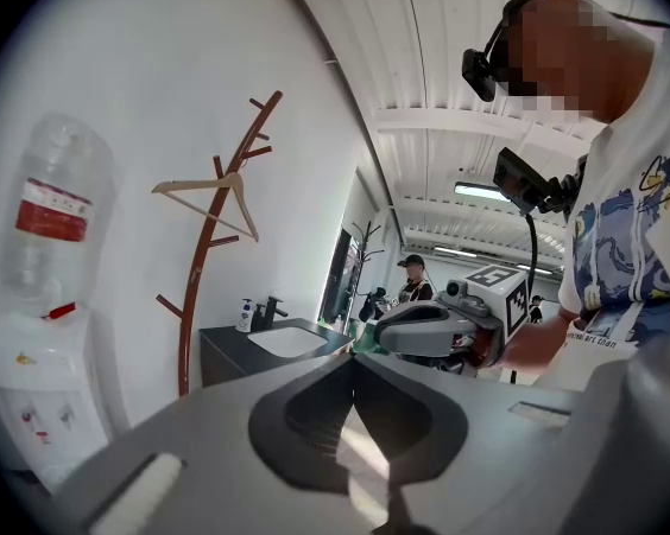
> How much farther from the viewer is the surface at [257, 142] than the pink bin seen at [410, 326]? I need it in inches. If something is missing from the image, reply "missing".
missing
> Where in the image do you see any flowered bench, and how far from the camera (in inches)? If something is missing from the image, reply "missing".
missing
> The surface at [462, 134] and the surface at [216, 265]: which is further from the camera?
surface at [462, 134]
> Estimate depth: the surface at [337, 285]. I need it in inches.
93.1
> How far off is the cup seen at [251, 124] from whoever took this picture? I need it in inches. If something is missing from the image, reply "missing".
missing
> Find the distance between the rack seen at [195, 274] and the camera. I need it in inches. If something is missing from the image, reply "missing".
17.3
